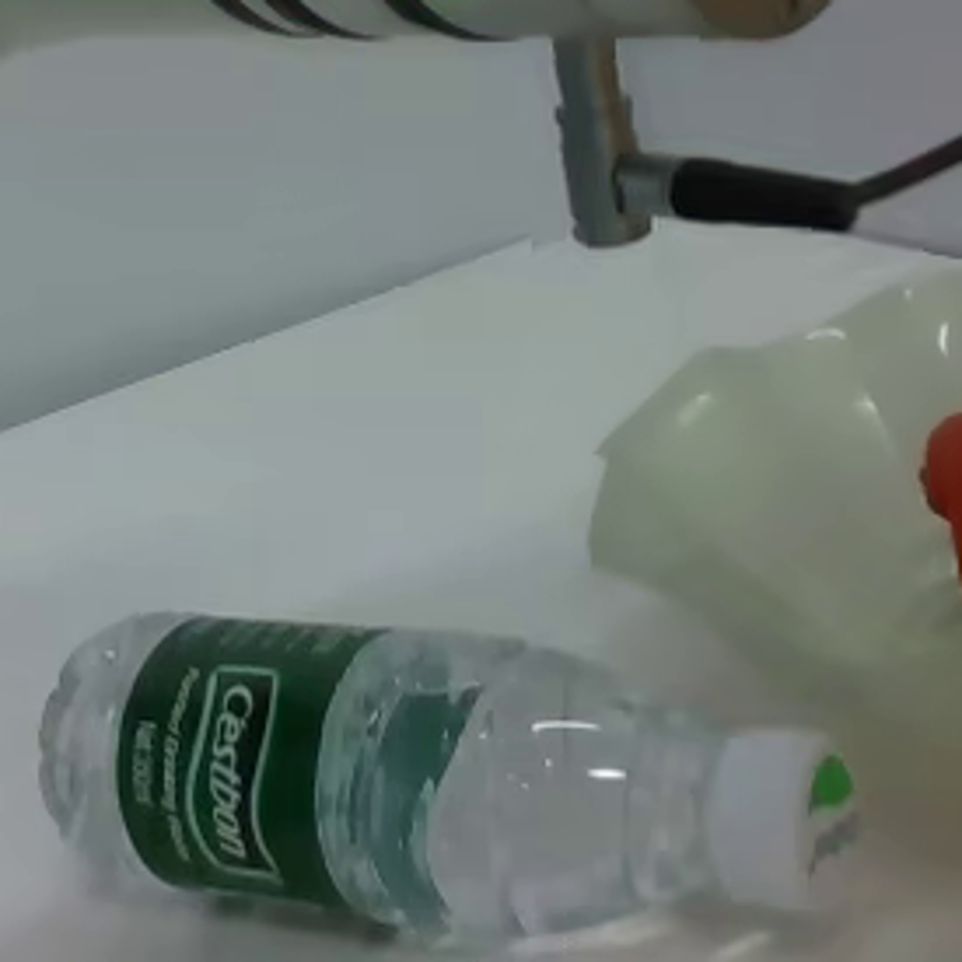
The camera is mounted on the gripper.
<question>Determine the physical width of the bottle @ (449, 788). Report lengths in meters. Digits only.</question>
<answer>0.061</answer>
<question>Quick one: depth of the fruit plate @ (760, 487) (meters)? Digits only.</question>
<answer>0.551</answer>
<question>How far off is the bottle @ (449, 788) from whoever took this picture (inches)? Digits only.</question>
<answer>16.5</answer>
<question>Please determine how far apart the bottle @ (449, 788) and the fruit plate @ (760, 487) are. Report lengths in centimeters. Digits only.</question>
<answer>16.6</answer>
